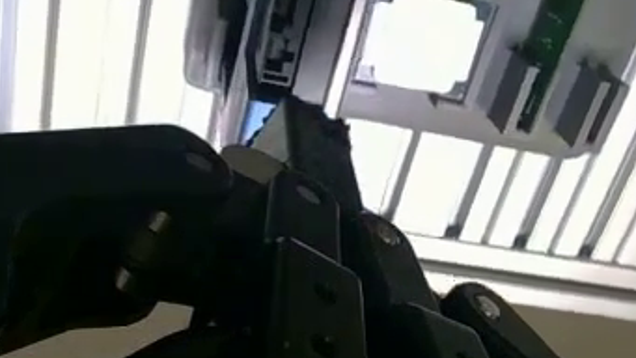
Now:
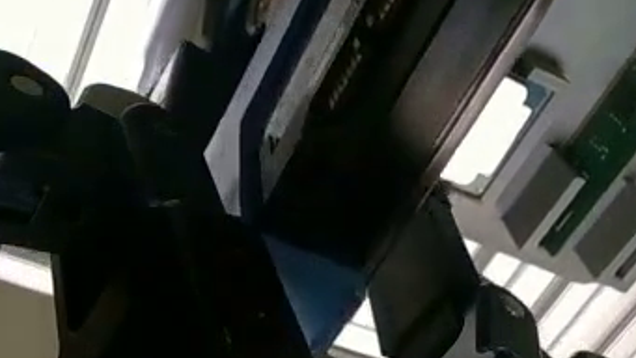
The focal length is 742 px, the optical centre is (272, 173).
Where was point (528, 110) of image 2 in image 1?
[482, 23]
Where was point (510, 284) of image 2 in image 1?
[513, 172]
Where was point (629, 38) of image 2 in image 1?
out of view
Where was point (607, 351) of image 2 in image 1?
[613, 213]
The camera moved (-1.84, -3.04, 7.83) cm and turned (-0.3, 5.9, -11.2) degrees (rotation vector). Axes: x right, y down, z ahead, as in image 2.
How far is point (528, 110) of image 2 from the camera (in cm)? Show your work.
Same point in image 1: (482, 23)
Lens distortion: small
Without the rotation = (482, 23) rotated by (0.3, -5.9, 11.2) degrees = (427, 58)
Parallax in x = 427 − 528 = -101 px
Pixels from centre = 427 − 272 = 155 px
Depth = (focal length × move right − pixels from centre × move ahead) / parallax = (742 × (-1.84) − 155 × 7.83) / (-101) = (-1365.28 − 1213.65) / (-101) = -2578.93 / (-101) = 25.5 cm
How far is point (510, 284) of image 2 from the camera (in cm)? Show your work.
Same point in image 1: (513, 172)
Lens distortion: small
Without the rotation = (513, 172) rotated by (0.3, -5.9, 11.2) degrees = (428, 206)
Parallax in x = 428 − 510 = -82 px
Pixels from centre = 428 − 272 = 156 px
Depth = (focal length × move right − pixels from centre × move ahead) / parallax = (742 × (-1.84) − 156 × 7.83) / (-82) = (-1365.28 − 1221.48) / (-82) = -2586.76 / (-82) = 31.5 cm
